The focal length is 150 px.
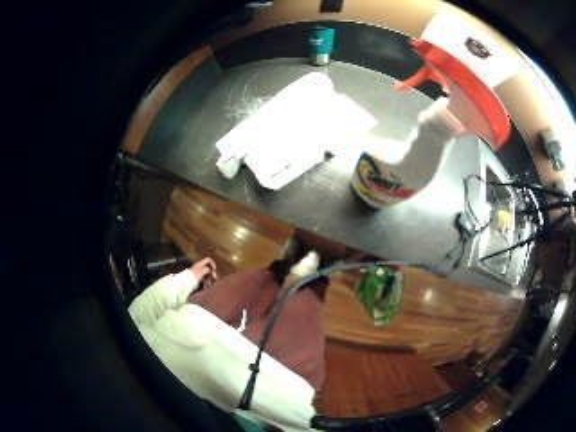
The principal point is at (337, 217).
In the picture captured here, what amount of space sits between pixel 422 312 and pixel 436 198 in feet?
4.94

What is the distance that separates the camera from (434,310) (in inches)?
47.11

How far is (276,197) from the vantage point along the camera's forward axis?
0.29 m

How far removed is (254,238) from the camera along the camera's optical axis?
1.13m

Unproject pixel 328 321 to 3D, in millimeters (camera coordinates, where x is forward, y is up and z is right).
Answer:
(1095, -915, -81)

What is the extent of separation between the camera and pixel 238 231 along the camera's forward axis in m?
1.12

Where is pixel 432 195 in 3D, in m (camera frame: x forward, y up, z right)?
(0.322, 0.057, 0.241)

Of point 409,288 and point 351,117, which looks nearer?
point 351,117

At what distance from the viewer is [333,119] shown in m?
0.31

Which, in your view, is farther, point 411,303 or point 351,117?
point 411,303

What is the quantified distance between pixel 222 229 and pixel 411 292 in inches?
75.18

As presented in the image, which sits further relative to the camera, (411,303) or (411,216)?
(411,303)

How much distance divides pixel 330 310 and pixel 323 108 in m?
1.35

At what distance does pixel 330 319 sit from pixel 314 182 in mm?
1258

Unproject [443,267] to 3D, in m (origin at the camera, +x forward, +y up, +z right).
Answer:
(0.298, -0.126, 0.269)

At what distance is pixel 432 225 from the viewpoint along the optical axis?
0.31m

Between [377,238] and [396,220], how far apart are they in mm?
61

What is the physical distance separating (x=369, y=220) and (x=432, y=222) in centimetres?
16.6

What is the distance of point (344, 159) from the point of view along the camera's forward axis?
32.0 cm

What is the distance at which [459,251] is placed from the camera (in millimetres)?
310

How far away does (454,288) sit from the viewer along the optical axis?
125.4 centimetres
